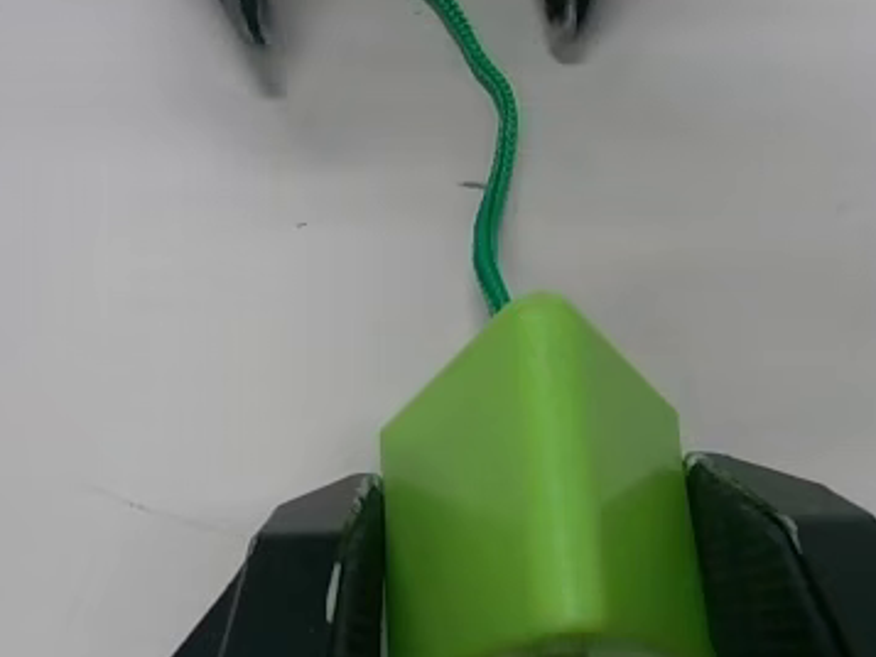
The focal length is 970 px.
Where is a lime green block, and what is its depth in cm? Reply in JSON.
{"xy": [538, 535], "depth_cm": 7.7}
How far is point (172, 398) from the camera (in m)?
0.110
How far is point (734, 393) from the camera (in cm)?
11.2
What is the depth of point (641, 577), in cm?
8.2
